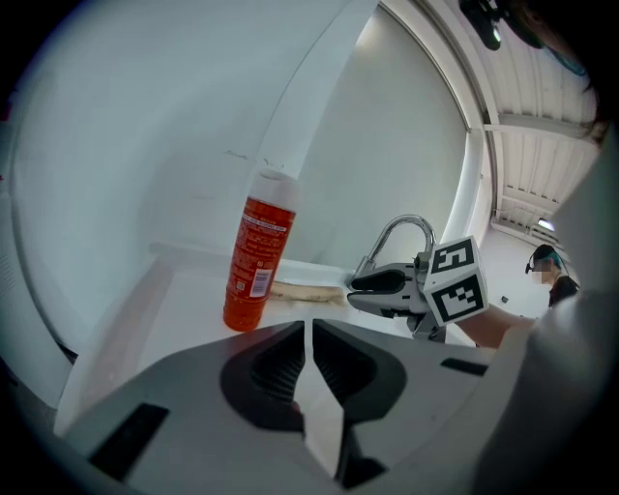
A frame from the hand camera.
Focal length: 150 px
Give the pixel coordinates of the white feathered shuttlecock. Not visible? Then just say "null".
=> null
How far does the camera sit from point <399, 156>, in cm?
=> 57 cm
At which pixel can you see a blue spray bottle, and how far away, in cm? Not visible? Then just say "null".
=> null
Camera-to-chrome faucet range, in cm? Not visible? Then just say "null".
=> 38 cm
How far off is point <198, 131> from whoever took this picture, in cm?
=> 18 cm
